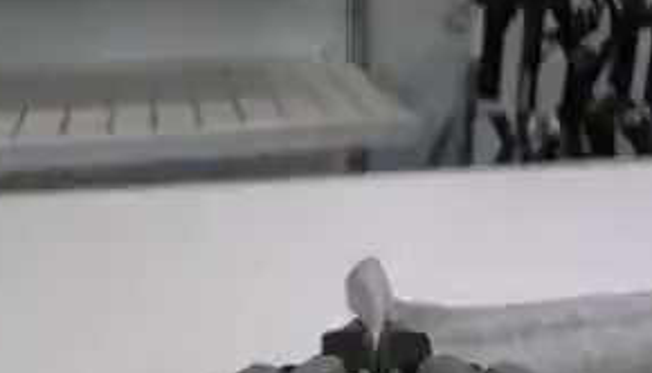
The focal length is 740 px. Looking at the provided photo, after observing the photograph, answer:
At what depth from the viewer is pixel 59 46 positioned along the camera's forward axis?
4.052ft

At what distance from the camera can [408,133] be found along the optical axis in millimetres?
1026

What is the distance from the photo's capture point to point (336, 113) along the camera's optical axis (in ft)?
3.52

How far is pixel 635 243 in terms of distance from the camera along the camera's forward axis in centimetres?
53.2

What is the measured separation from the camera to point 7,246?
1.683 feet

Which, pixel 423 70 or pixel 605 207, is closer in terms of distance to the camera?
pixel 605 207

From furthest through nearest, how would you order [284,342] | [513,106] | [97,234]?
1. [513,106]
2. [97,234]
3. [284,342]

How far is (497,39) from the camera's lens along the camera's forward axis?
1.25 metres

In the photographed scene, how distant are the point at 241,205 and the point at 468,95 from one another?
433mm

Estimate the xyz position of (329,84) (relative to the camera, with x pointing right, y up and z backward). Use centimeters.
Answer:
(0.6, 16.7, -120.4)

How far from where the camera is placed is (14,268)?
0.49m

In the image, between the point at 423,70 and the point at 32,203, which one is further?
the point at 423,70

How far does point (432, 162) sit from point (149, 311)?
0.65 m

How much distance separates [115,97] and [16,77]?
0.657ft

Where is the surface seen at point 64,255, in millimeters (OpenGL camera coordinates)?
(-177, -46, -504)

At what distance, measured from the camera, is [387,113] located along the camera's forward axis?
42.07 inches

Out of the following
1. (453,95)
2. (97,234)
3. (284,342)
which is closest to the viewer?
(284,342)

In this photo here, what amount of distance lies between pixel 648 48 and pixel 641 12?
109mm

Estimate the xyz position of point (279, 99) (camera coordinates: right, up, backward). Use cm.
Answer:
(-6.9, 13.2, -112.3)

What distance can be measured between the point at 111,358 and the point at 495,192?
0.35 metres

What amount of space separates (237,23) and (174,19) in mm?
109

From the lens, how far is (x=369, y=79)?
48.67 inches

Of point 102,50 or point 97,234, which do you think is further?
point 102,50
